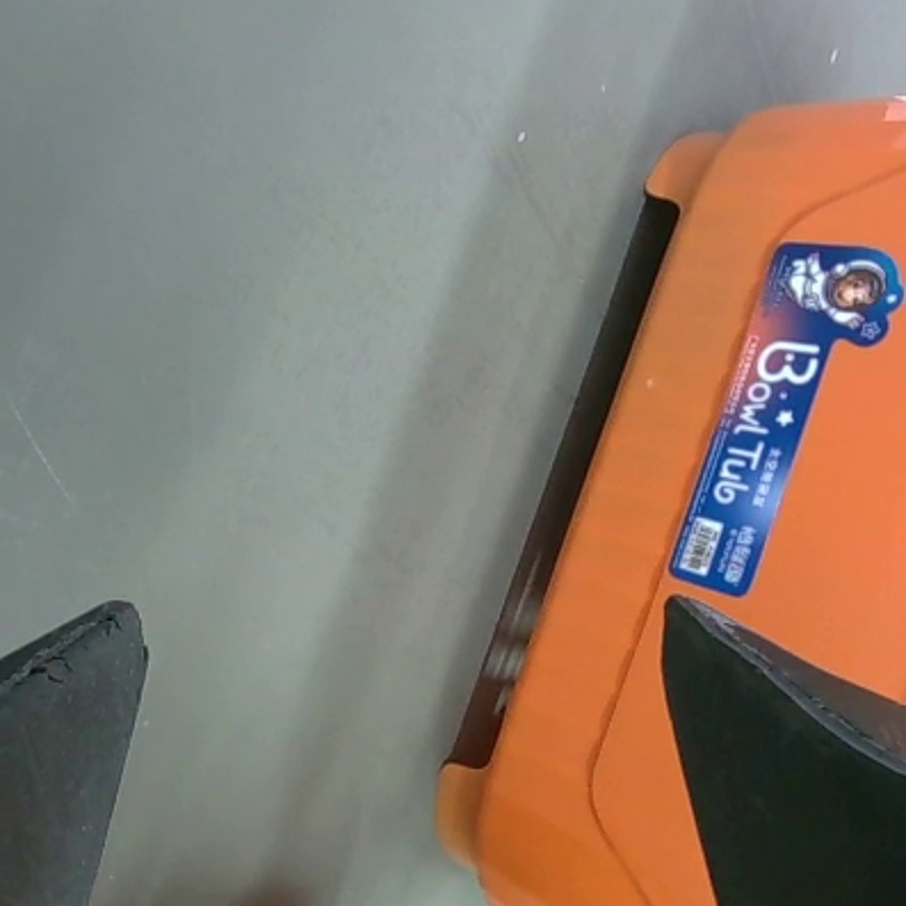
1. how far till the fingertips are even with the blue sticker near x=793, y=414
(A) 5.0 inches
(B) 3.0 inches
(A) 5.0 inches
2. How far does the hand need to go straight ahead to be even with the bin near x=884, y=505?
(A) 2.3 inches
(B) 1.5 inches
(C) 3.5 inches
(C) 3.5 inches
3. Side offset from my fingertips to the bin near x=884, y=505?
(A) left by 5.6 inches
(B) right by 5.6 inches
(B) right by 5.6 inches
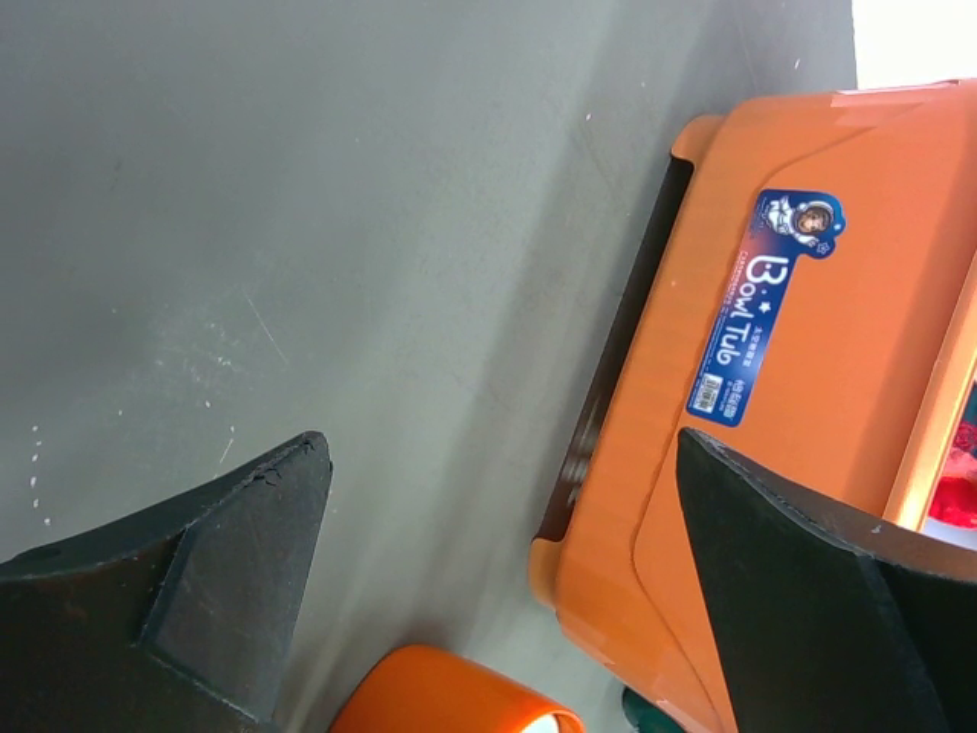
4. how far till the fingertips are even with the bin near x=794, y=458
(A) 2.2 inches
(B) 3.9 inches
(C) 1.3 inches
(D) 0.7 inches
(A) 2.2 inches
5. Side offset from my fingertips to the bowl near x=444, y=706?
(A) right by 0.8 inches
(B) left by 0.8 inches
(B) left by 0.8 inches
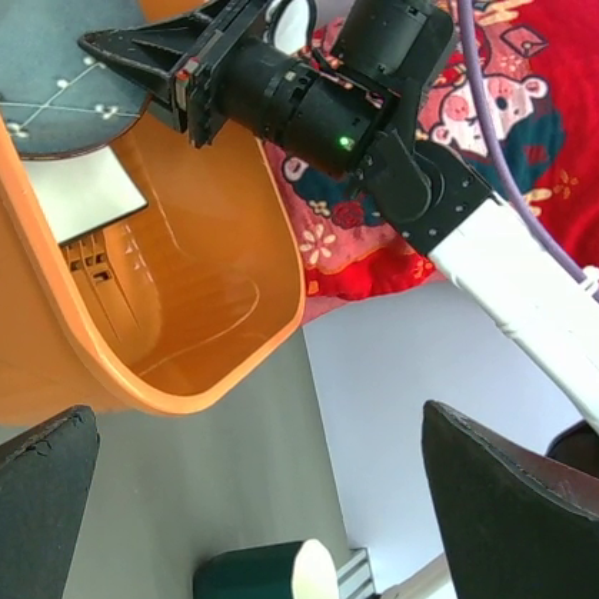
6. how far till the fingertips are even with the bin near x=3, y=286
(A) 4.1 inches
(B) 7.0 inches
(A) 4.1 inches
7. Side offset from my fingertips to the bin near x=3, y=286?
(A) right by 4.6 inches
(B) left by 4.6 inches
(B) left by 4.6 inches
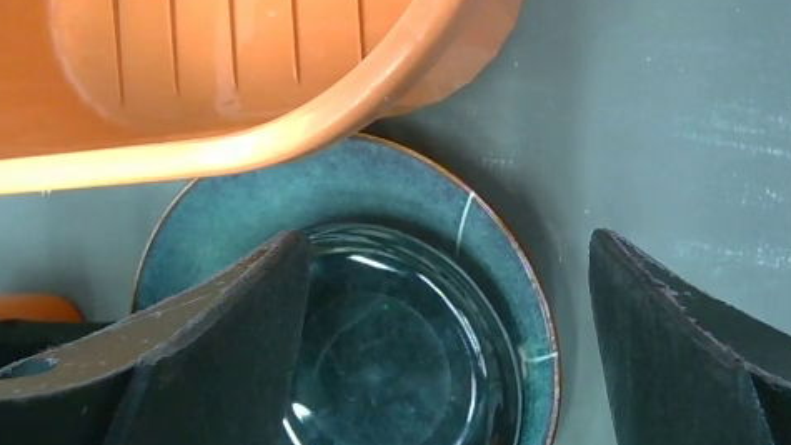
8. how far till the fingertips are even with the orange bin near x=182, y=67
(A) 6.0 inches
(B) 9.4 inches
(C) 3.9 inches
(A) 6.0 inches
9. Side offset from my fingertips to the orange bin near x=182, y=67?
(A) left by 5.2 inches
(B) right by 5.2 inches
(A) left by 5.2 inches
